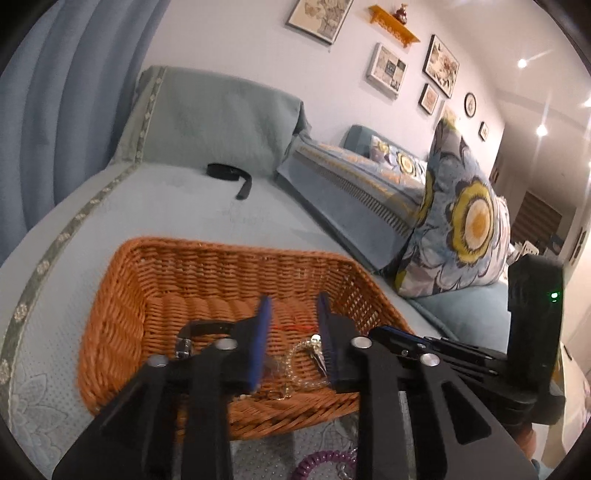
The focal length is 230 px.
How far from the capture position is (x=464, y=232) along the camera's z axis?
1.169 ft

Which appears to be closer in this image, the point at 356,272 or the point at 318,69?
the point at 356,272

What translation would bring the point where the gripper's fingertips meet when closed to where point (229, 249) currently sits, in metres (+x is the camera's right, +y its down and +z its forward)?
(-0.071, -0.029, 0.111)

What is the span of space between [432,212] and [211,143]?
0.855 m

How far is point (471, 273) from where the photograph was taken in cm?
39.9

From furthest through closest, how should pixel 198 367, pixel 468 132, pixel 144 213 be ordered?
pixel 468 132, pixel 144 213, pixel 198 367

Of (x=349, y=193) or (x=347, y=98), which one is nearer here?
(x=349, y=193)

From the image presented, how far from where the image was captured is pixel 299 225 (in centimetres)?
59.0

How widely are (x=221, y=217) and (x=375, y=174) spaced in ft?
1.434

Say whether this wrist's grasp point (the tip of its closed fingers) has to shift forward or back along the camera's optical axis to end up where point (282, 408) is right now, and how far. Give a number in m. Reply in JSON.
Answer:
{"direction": "back", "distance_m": 0.018}

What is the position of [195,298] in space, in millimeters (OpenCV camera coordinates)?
(-109, 60, 229)

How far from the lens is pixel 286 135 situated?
3.215 ft

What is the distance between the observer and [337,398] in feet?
0.412

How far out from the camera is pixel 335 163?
0.735m

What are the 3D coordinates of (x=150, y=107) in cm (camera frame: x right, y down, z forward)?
(-59.8, -56.9, 67.4)

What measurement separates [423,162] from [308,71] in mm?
951

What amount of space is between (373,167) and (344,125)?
30.57 inches

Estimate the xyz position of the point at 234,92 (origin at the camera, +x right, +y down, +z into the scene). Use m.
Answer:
(-0.265, -0.668, 0.811)

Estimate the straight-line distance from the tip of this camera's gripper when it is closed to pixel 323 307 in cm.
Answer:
3.2

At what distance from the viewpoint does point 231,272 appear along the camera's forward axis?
0.810ft

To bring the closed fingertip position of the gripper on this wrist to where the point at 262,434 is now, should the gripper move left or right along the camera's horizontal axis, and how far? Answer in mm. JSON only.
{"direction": "left", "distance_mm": 18}

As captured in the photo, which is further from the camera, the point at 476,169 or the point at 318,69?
the point at 318,69

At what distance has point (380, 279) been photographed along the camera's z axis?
47.8 cm

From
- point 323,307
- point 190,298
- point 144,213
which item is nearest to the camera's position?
point 323,307

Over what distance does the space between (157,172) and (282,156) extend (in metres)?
0.560

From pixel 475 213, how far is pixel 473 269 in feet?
0.443

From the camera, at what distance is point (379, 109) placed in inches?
49.29
